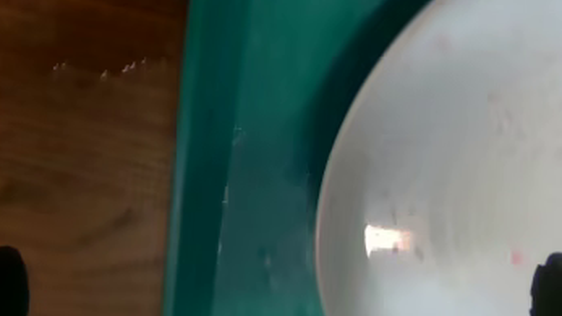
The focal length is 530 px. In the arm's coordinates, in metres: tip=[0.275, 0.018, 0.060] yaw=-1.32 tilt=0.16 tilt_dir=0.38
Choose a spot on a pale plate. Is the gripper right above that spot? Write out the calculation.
Pale plate: at (540, 170)
Going straight down, the gripper lands at: (286, 140)
Error right in the picture ≈ 0.076 m
Error up in the picture ≈ -0.007 m
Picture right, in the arm's axes = (cos(yaw), sin(yaw)) = (cos(-1.32), sin(-1.32)) = (0.248, -0.969)
Picture up, in the arm's axes = (-sin(yaw), cos(yaw)) = (0.969, 0.248)
Move = error right × picture right + error up × picture up = 0.076 × (0.248, -0.969) + (-0.007) × (0.969, 0.248) = (0.012, -0.075) m
Target = tip + move = (0.275, 0.018) + (0.012, -0.075) = (0.287, -0.057) m
Distance to move = √(0.012² + (-0.075)²) = 0.076 m
Lined up (within 0.02 m)? 0.076 ≥ 0.02, so no
